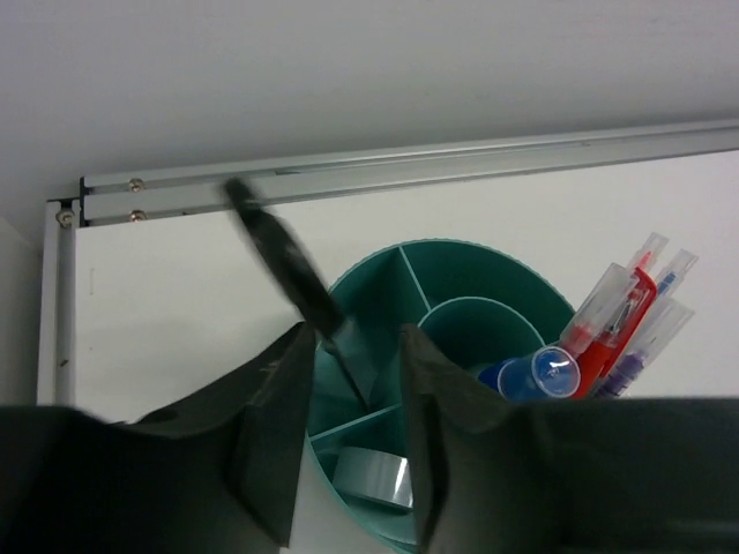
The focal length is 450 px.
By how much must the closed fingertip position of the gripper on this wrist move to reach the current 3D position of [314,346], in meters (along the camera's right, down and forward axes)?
(-0.013, 0.005, 0.001)

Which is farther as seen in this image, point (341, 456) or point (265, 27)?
point (265, 27)

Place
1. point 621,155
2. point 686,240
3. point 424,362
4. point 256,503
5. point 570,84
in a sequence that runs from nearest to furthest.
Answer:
1. point 256,503
2. point 424,362
3. point 686,240
4. point 570,84
5. point 621,155

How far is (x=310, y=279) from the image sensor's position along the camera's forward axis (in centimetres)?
13.9

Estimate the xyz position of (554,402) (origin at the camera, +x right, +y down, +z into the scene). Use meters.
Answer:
(0.014, 0.009, 0.036)

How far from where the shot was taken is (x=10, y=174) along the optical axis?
34.3 cm

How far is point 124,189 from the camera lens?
34.3cm

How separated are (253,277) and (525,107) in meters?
0.30

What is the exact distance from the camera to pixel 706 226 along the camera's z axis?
39.9cm

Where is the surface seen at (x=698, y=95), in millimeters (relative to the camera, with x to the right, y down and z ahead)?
(348, -201, 476)

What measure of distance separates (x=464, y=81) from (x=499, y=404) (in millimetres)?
362

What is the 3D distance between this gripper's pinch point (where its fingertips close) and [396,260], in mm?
87

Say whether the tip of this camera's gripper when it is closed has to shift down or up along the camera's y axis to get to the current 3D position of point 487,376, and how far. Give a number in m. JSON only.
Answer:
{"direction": "down", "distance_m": 0.018}

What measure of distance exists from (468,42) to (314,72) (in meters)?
0.12

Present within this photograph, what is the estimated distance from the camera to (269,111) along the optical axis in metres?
0.35

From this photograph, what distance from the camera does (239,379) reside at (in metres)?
0.10

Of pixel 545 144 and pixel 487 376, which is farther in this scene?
pixel 545 144

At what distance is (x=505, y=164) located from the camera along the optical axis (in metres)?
0.41

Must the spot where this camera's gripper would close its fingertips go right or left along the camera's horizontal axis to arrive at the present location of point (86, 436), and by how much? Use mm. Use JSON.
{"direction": "left", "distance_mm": 19}

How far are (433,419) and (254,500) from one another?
0.04 m

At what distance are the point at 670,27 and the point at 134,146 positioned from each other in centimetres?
46.0

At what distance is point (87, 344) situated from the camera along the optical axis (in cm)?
27.3

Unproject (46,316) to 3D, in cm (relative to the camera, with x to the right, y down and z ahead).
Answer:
(-22.9, 2.4, 31.4)

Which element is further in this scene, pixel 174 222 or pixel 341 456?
pixel 174 222

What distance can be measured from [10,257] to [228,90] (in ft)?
0.79

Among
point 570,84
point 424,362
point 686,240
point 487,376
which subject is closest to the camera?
point 424,362

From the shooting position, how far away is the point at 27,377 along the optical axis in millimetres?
366
